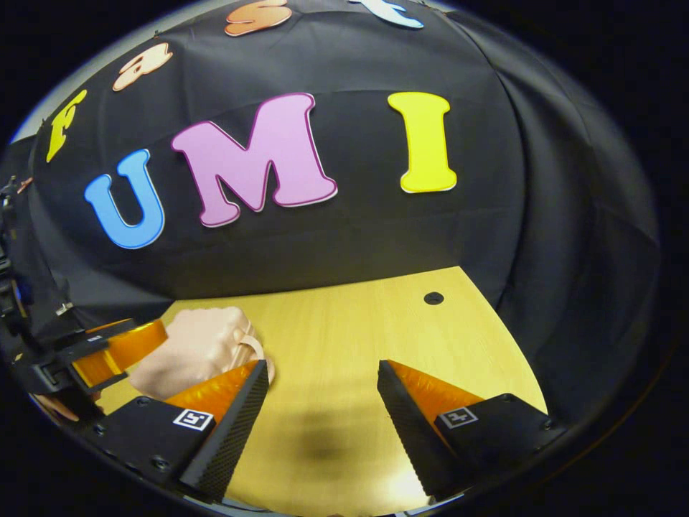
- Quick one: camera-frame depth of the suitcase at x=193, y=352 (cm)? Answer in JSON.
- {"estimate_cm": 33.5}
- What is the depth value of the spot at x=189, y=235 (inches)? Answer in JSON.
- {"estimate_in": 20.9}
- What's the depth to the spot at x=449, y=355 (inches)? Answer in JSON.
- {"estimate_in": 16.2}
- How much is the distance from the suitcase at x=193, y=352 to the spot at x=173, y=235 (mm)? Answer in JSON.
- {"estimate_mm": 392}
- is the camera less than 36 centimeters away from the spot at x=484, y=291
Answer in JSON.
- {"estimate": false}
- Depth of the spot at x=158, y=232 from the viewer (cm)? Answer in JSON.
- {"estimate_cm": 50.2}
